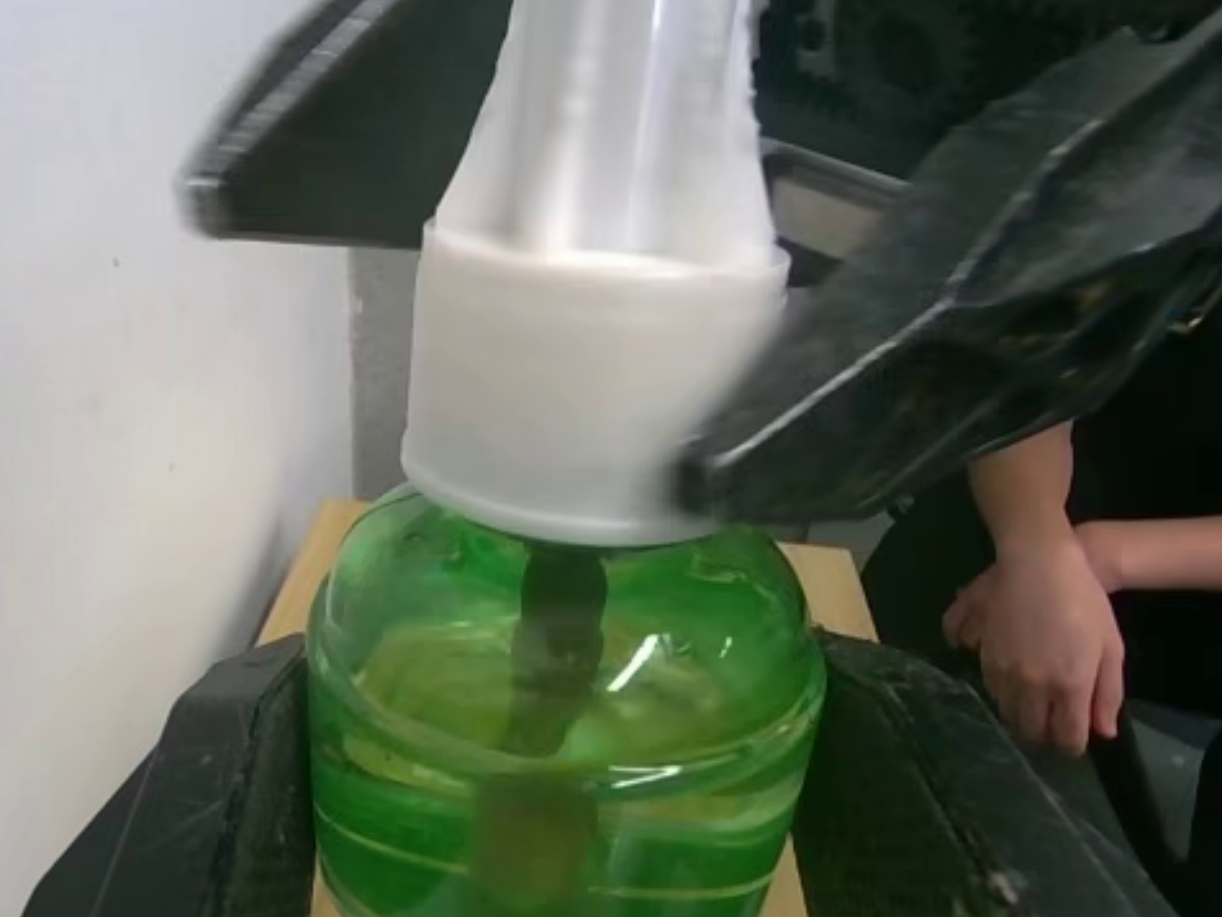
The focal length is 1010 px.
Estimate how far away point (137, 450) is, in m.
0.375
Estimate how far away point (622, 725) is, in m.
0.071
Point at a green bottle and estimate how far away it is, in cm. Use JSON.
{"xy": [563, 730], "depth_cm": 7.1}
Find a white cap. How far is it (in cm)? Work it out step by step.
Position in the image: (604, 268)
Opposite edges: (428, 231), (786, 262)
Size in pixels = sqrt((786 - 428)^2 + (262 - 231)^2) = 359 px
Physical size: about 2.3 cm
Distance from the camera = focal length * physical size / size in pixels = 1010 * 2.3 / 359 = 6.5 cm
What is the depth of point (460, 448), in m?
0.068
